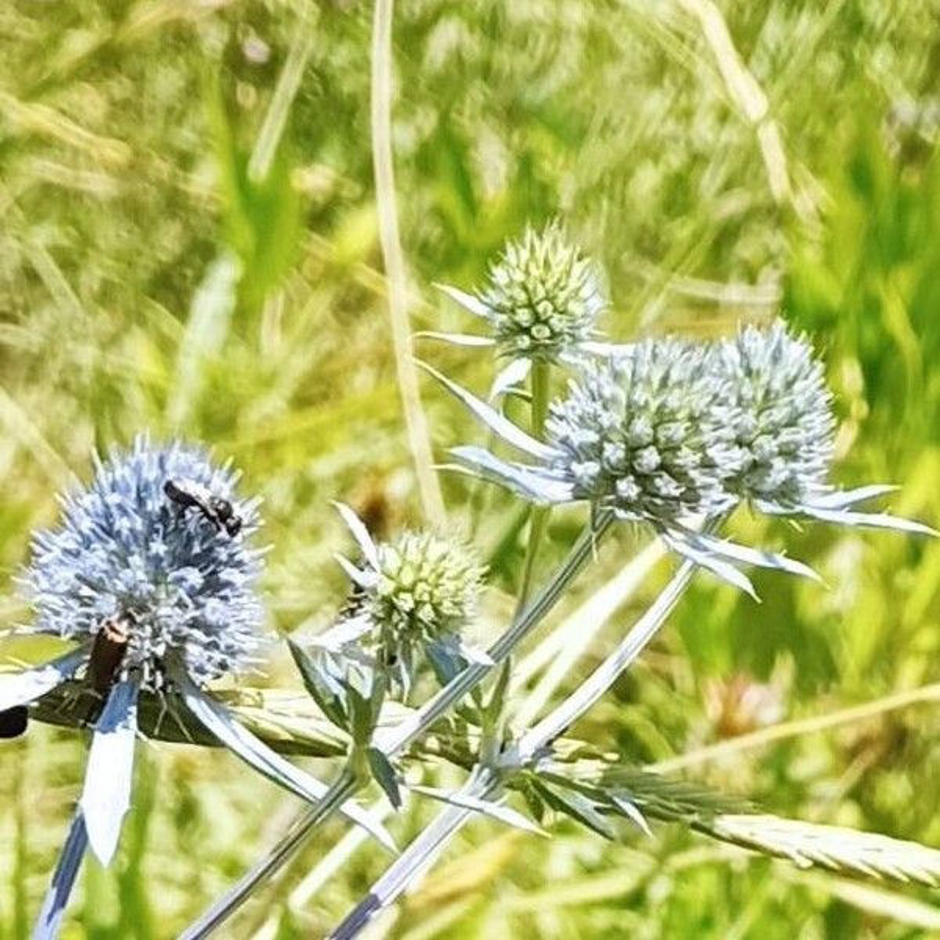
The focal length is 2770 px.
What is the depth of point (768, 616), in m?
0.307
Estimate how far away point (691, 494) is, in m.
0.216
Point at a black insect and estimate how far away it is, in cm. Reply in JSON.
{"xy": [204, 505], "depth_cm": 20.1}
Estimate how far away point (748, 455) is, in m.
0.224
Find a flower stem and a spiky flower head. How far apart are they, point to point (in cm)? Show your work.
Flower stem: pixel (536, 509), depth ≈ 21.7 cm
Spiky flower head: pixel (151, 566), depth ≈ 20.6 cm
Difference in the image plane ≈ 2.9 cm
Depth difference = 21.7 − 20.6 = 1.1 cm
Straight-line distance = √(difference in the image plane² + depth difference²) = √(2.9² + 1.1²) = 3.1 cm
